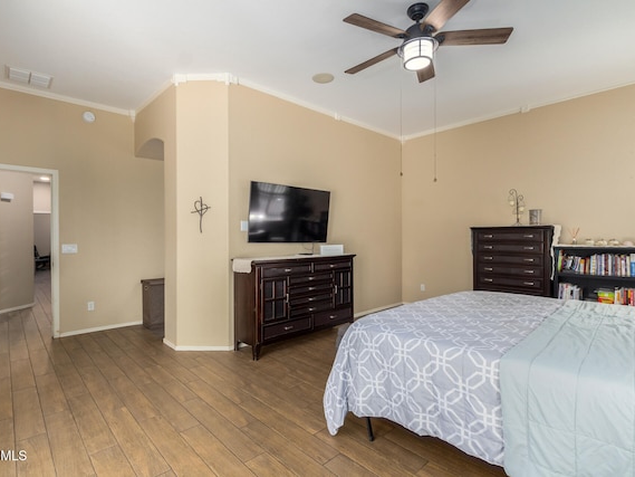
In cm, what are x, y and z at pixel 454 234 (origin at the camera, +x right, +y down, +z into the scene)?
(220, -7, 548)

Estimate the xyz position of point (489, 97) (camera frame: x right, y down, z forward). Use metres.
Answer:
(2.25, -1.85, 4.48)

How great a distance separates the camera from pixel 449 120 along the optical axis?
5281 millimetres

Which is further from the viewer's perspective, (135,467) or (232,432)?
(232,432)

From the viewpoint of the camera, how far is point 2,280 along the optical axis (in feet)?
17.3

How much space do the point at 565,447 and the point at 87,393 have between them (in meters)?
3.14

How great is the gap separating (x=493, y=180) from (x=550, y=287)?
1736 millimetres

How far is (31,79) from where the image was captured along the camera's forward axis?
3638mm

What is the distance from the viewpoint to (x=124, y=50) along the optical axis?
10.3 feet

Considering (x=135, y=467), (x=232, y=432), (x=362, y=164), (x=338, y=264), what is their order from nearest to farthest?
(x=135, y=467) → (x=232, y=432) → (x=338, y=264) → (x=362, y=164)

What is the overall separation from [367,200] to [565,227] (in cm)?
265

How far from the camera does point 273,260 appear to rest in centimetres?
350

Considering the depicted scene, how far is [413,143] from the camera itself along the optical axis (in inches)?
236

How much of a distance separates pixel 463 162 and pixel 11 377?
6.15 metres

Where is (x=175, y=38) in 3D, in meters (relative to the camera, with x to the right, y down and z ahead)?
(-1.29, -1.82, 2.99)

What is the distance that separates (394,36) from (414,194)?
3.74 m

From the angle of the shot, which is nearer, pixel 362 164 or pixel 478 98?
pixel 478 98

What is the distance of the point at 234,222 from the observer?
3.78m

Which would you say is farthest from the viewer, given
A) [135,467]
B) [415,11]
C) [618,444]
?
[415,11]

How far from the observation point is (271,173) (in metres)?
4.14

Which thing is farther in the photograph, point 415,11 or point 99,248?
point 99,248

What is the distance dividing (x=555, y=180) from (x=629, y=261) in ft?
4.29

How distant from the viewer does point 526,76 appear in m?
3.90
